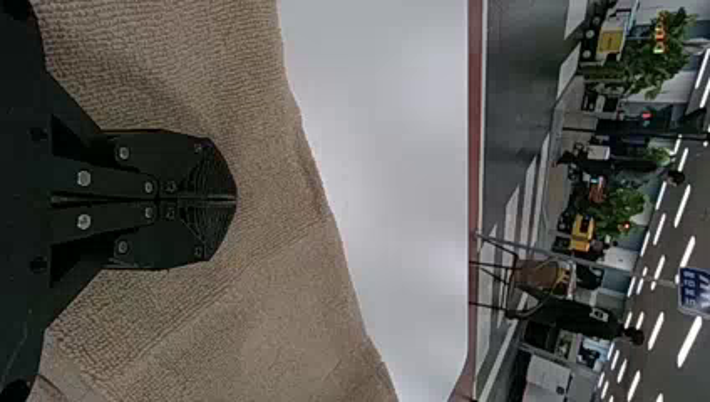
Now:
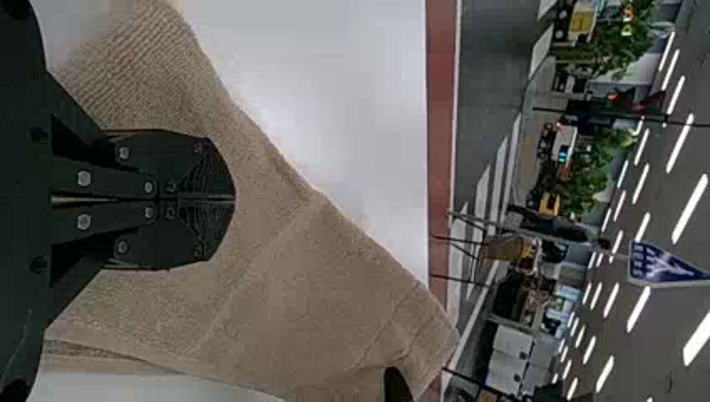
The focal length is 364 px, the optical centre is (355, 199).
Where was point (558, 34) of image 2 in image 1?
[585, 54]
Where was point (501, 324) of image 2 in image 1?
[535, 354]
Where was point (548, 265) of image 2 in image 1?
[583, 292]
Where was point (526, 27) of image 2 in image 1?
[554, 46]
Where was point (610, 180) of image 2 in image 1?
[647, 201]
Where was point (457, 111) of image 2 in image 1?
[485, 132]
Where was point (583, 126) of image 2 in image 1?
[616, 146]
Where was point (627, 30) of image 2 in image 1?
[659, 48]
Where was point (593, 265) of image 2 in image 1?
[633, 292]
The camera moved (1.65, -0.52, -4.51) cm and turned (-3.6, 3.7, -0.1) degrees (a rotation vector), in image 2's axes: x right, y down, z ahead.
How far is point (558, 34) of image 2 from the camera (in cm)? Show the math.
Same point in image 1: (585, 54)
Lens distortion: small
Without the rotation = (585, 54) rotated by (3.6, -3.7, 0.1) degrees = (559, 33)
Parallax in x = 559 - 558 = 1 px, too small to triangulate
Estimated depth ~ 738.2 cm
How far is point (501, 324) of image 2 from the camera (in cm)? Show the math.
Same point in image 1: (535, 354)
Lens distortion: small
Without the rotation = (535, 354) rotated by (3.6, -3.7, 0.1) degrees = (503, 324)
Parallax in x = 503 - 501 = 2 px, too small to triangulate
Estimated depth ~ 819.8 cm
